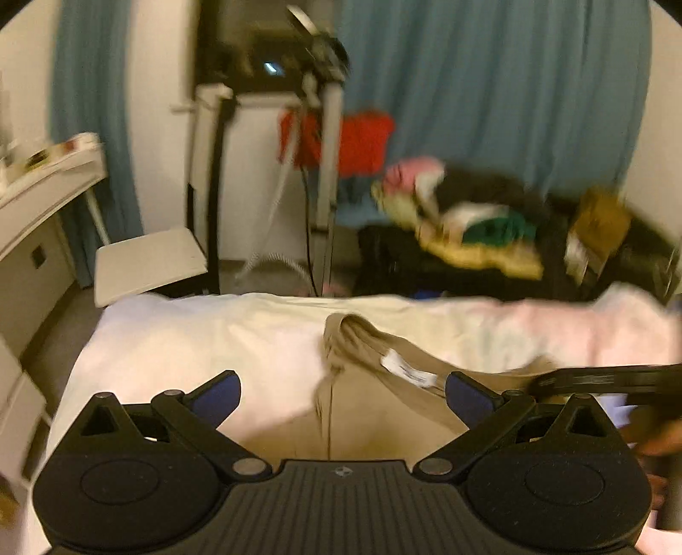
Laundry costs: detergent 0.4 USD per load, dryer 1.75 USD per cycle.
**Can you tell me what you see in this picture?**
Your black gripper is in front of a tan garment on a pale covered surface, with a white chair, a pile of assorted clothes and blue curtains in the blurry background.

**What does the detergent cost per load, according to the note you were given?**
The detergent costs 0.4 USD per load.

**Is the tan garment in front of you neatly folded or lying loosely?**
It is lying loosely on the light-coloured surface.

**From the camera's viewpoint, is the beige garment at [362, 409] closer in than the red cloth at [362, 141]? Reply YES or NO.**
YES.

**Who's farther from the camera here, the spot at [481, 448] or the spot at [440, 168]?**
Of the spot at [481, 448] and the spot at [440, 168], the more remote from the camera is the spot at [440, 168].

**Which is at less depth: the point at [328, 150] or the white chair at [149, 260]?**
Comparing the point at [328, 150] with the white chair at [149, 260], the nearer to the camera is the point at [328, 150].

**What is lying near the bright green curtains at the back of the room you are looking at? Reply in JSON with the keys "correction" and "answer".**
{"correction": "The curtains are blue, not bright green.", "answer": "a pile of assorted clothes"}

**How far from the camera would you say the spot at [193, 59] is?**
The scene depth at the spot at [193, 59] is 1.047 m.

